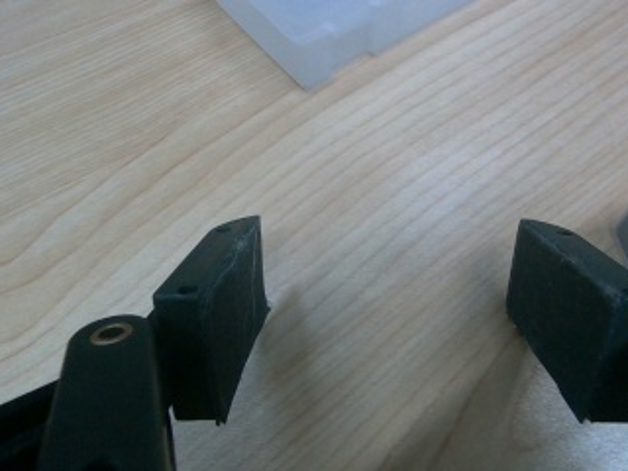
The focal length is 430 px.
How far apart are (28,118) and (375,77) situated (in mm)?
128

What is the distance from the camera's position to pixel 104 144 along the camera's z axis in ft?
0.502

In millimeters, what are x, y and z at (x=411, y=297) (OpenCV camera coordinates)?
(26, 16, 110)

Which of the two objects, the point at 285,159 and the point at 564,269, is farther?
the point at 285,159

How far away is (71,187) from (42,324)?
4.6cm

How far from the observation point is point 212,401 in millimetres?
73

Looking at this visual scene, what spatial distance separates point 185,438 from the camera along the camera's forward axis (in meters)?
0.102

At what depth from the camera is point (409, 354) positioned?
0.103m

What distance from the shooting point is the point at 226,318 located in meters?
0.076

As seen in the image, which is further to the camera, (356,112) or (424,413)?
(356,112)

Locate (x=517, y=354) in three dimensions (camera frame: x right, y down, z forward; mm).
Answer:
(49, 29, 99)

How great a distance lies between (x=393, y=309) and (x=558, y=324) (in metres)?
0.043

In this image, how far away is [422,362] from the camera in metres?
0.102

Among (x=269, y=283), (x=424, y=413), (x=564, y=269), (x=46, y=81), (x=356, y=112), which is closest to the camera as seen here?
(x=564, y=269)

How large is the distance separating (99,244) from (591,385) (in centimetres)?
13.1

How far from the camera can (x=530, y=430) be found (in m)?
0.091

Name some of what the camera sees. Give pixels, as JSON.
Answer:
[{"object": "clear box", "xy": [326, 30]}]

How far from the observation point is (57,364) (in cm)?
11.8
